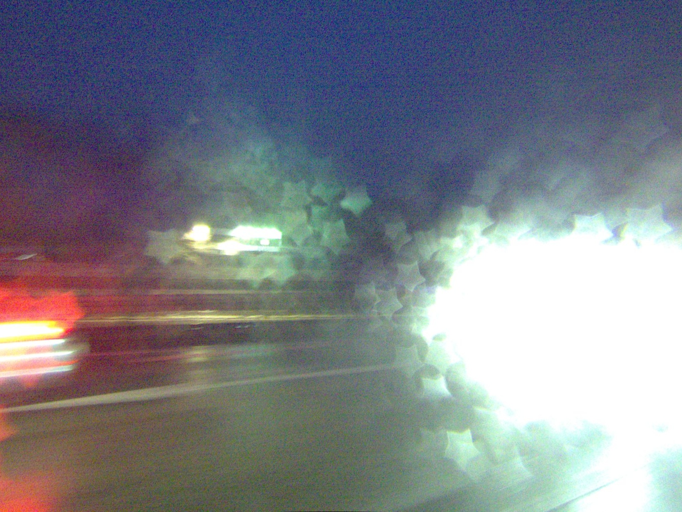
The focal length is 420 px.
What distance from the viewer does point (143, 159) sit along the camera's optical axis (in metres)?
23.2

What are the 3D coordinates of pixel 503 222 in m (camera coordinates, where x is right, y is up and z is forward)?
(21.74, 4.32, 56.72)

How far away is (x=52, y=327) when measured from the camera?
369cm

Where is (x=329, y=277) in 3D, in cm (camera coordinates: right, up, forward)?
(-130, -220, 4544)

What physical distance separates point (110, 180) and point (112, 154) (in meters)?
2.32

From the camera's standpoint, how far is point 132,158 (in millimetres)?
22288

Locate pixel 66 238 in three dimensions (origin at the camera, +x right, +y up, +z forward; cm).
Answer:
(-1461, 87, 2197)

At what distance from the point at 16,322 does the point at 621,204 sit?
27.7m

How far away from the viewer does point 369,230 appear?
3023cm

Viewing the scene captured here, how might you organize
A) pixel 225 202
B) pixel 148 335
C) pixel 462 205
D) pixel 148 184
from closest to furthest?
pixel 148 335, pixel 148 184, pixel 225 202, pixel 462 205

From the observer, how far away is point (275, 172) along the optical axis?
26.3 m

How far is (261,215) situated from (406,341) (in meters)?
19.7

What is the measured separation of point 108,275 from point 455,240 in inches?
1191

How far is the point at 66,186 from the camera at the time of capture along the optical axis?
2101cm

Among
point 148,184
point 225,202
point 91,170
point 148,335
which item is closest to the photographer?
point 148,335

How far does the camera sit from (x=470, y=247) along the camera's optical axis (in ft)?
109

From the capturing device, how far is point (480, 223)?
34505 millimetres

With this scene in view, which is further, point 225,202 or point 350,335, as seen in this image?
point 225,202

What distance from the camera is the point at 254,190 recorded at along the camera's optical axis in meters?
25.9

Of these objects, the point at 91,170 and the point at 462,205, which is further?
the point at 462,205

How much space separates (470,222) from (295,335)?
28.6 m

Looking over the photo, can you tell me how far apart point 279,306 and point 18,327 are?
17.6ft

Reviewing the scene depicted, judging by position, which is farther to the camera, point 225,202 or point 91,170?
point 225,202
